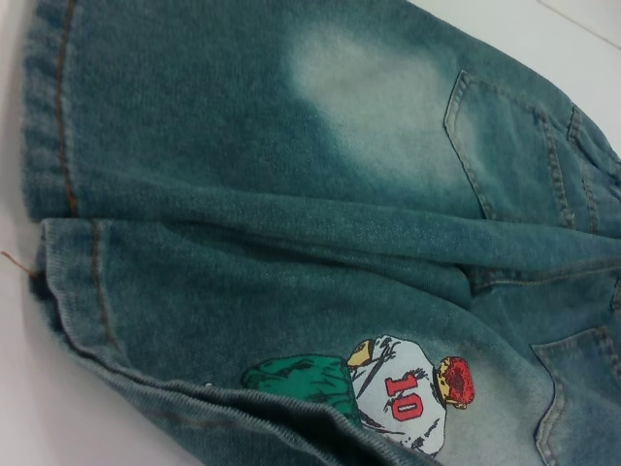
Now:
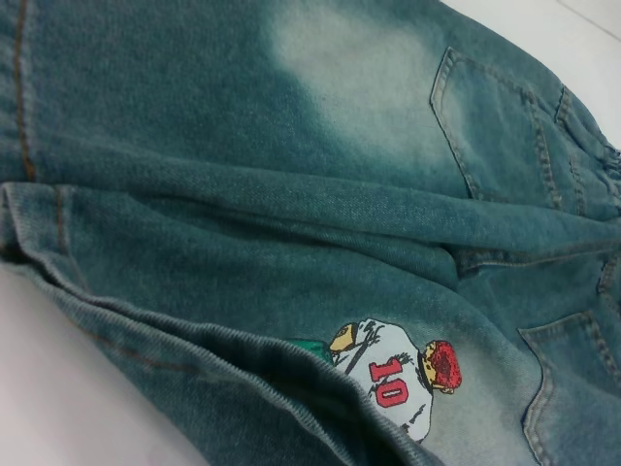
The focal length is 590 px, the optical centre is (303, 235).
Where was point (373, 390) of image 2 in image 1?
[389, 404]
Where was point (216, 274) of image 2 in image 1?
[241, 295]
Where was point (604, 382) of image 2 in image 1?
[617, 396]
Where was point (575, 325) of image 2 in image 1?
[589, 341]
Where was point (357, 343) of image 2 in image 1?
[374, 358]
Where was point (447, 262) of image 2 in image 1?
[461, 281]
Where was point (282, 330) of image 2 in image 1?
[303, 348]
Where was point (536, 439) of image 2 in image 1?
[548, 452]
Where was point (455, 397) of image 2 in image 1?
[468, 412]
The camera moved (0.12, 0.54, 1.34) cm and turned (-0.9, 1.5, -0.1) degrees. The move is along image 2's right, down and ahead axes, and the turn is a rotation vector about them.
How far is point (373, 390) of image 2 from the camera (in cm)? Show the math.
Match in image 1: (389, 404)
Lens distortion: small
Corrected for the turn = (389, 404) rotated by (0.9, -1.5, 0.1) degrees = (373, 394)
Shift in y = 394 - 390 = 4 px, too small to triangulate
Depth ≈ 24.7 cm
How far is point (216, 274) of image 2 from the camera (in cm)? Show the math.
Match in image 1: (241, 295)
Lens distortion: small
Corrected for the turn = (241, 295) rotated by (0.9, -1.5, 0.1) degrees = (225, 286)
Shift in y = 286 - 274 = 12 px
Pixels from centre = 286 - 235 = 51 px
Depth = (focal length · move down - pixels from centre · move ahead) / shift = (590 · 0.54 - 51 · 1.34) / 12 = (318.6 - 68.34) / 12 = 250.26 / 12 = 20.9 cm
